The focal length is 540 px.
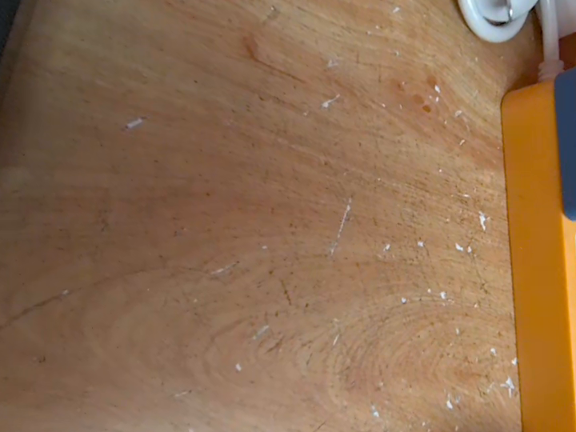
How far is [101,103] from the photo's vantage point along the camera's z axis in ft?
0.55

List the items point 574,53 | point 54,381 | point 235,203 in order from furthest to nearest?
1. point 574,53
2. point 235,203
3. point 54,381

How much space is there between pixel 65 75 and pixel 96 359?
0.07 meters

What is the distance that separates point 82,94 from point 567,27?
0.21 m

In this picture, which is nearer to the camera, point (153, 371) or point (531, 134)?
point (153, 371)

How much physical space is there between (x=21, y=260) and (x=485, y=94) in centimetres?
18.2

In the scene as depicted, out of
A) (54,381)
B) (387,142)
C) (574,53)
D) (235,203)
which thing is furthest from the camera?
(574,53)

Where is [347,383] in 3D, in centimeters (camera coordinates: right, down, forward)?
(2.3, 5.7, 19.4)

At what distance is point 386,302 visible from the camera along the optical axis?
202 millimetres

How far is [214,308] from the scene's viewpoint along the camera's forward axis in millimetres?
178

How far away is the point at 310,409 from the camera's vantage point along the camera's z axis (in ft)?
0.62

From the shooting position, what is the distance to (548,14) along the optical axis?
23.2cm

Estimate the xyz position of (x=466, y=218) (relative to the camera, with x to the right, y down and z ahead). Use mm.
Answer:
(78, 1, 221)

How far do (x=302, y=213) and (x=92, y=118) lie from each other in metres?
0.07

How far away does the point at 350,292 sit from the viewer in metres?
0.20

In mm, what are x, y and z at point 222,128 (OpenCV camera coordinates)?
(-19, -26, 182)

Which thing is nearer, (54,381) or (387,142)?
(54,381)

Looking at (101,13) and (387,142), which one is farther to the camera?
(387,142)

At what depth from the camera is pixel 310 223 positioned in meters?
0.19

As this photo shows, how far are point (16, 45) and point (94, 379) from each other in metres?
0.09

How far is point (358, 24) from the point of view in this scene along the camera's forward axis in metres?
0.20

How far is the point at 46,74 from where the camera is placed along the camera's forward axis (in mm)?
164

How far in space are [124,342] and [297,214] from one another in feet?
0.21
